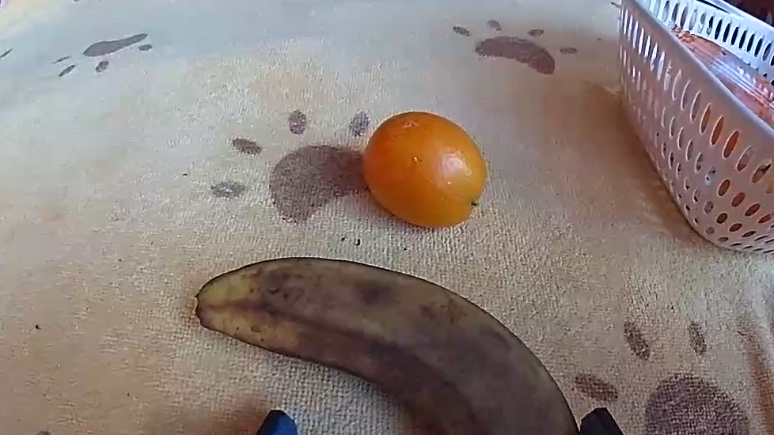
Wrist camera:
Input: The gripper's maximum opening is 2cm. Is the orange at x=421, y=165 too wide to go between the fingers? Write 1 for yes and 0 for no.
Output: 1
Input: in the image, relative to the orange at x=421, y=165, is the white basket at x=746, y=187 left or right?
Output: Right
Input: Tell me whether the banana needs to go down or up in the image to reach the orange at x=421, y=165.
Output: Up
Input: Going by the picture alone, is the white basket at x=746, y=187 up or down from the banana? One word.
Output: Up
